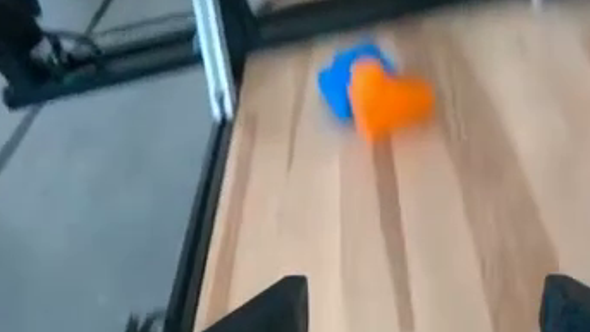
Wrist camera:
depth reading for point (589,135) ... 38.5 centimeters
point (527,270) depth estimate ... 31.6 centimeters
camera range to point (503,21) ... 53.8 centimeters
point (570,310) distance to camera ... 8.3 centimeters
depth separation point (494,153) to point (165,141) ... 170.1 centimeters
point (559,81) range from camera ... 44.1 centimeters
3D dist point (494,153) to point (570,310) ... 33.5 centimeters
